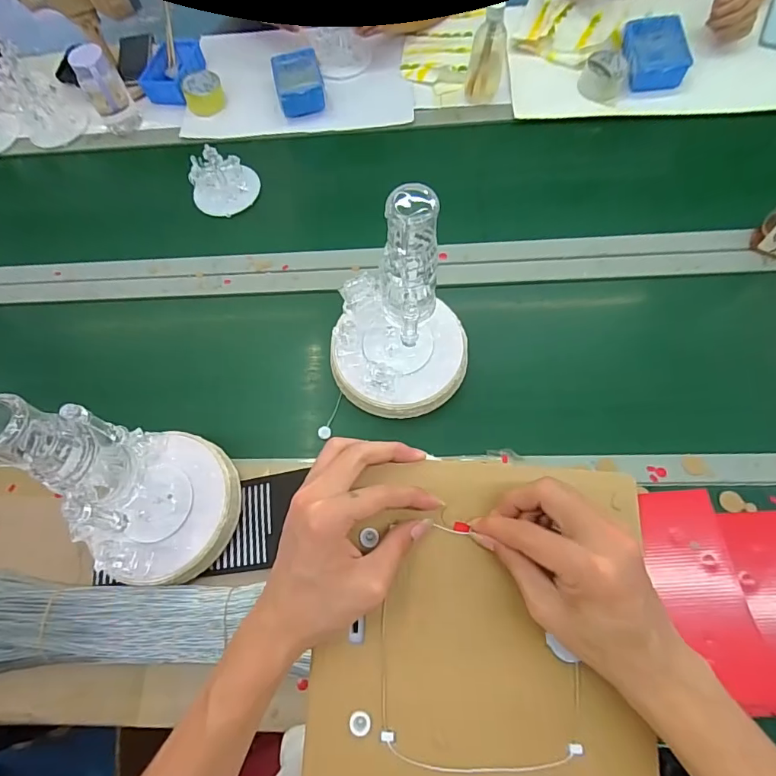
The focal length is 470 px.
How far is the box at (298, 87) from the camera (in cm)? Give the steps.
Endpoints: (290, 51), (306, 117)
True size ≈ 13.8 cm
Apparent size = √((306 - 290)² + (117 - 51)²) = 68 px
Depth = focal length × true size / apparent size = 470 × 13.8 / 68 = 95.4 cm
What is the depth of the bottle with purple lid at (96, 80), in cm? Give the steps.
Endpoints: (75, 46), (121, 113)
True size ≈ 15.6 cm
Apparent size = √((121 - 75)² + (113 - 46)²) = 81 px
Depth = focal length × true size / apparent size = 470 × 15.6 / 81 = 90.5 cm
